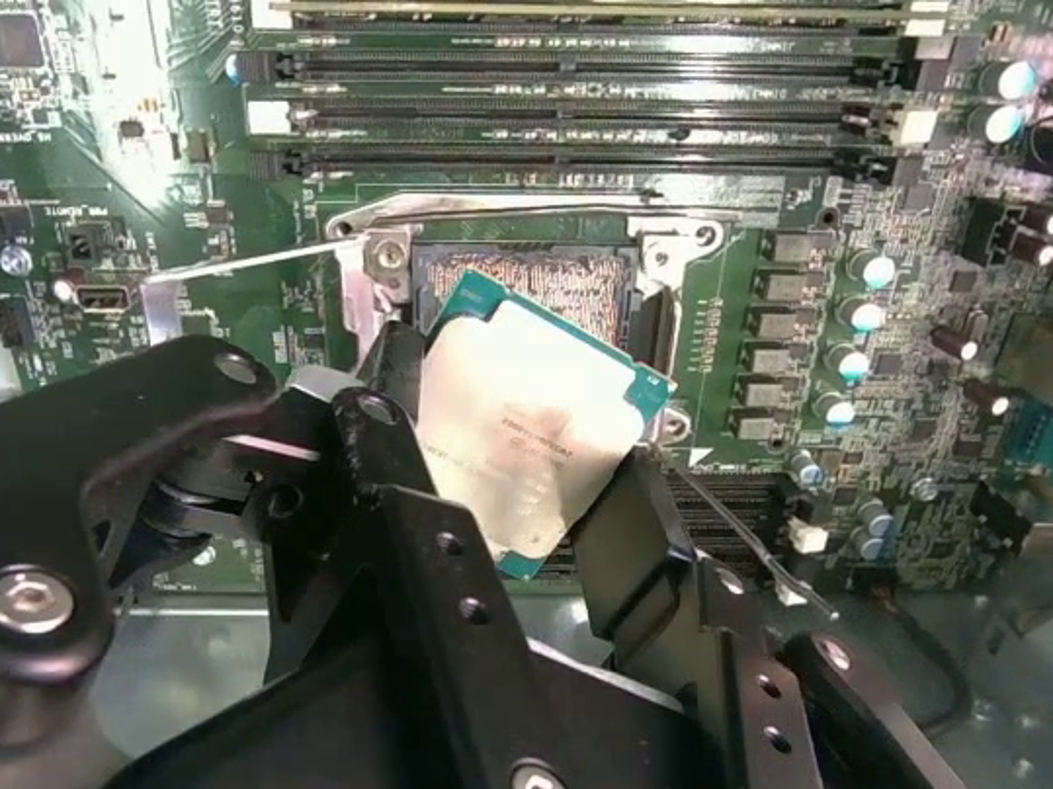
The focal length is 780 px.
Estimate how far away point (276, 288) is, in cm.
21.1
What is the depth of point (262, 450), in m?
0.102
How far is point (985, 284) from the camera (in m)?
0.211
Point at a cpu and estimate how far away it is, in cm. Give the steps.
Pixel: (524, 448)
Opposite edges: (426, 348), (600, 487)
Size in the image = √((600 − 426)² + (487 − 348)²) = 223 px
True size ≈ 4.3 cm
Distance from the camera = focal length × true size ÷ size in the image = 780 × 4.3 ÷ 223 = 15.0 cm
